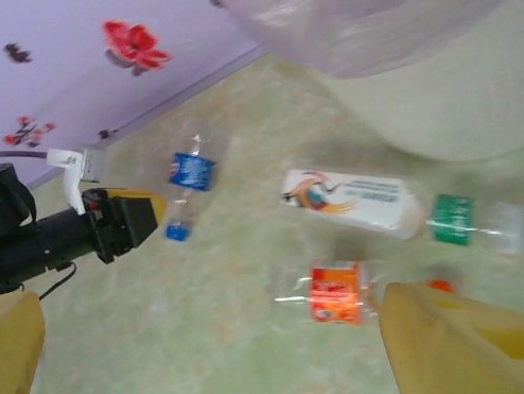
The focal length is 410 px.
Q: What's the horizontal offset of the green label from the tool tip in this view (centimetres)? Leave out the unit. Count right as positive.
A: 20.0
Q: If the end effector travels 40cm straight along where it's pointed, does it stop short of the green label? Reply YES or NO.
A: NO
